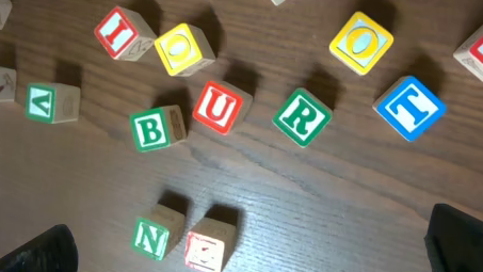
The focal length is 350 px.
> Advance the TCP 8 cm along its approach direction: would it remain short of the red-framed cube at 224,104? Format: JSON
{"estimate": true}
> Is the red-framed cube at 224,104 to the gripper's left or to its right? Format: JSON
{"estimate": "left"}
